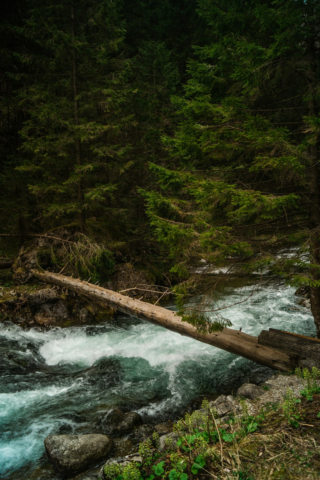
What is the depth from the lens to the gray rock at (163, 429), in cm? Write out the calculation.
Edge pixels: (155, 431), (172, 425)
Physical size across the view ≈ 34.3 cm
Size in pixels = √((172 − 155)² + (431 − 425)²) = 18 px
Focal length ≈ 260 px
Distance = focal length × physical size ÷ size in pixels = 260 × 34.3 ÷ 18 = 495.4 cm
